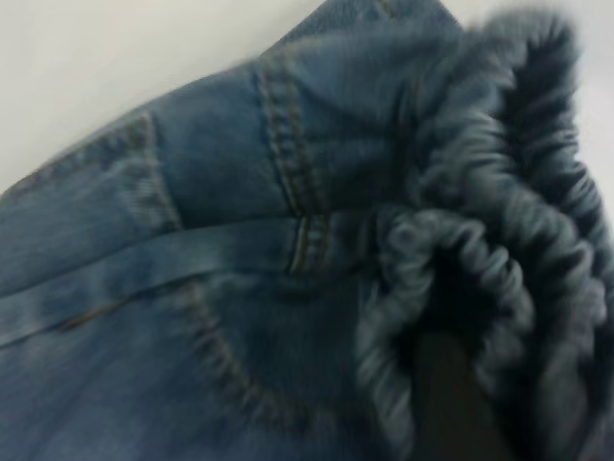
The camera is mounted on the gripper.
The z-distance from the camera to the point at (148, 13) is 0.237 m.
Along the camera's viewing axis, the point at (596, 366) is 0.120 m out.
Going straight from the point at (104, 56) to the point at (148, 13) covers 0.024 m.
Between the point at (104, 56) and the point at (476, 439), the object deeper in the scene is the point at (104, 56).
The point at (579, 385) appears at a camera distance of 0.122 m.
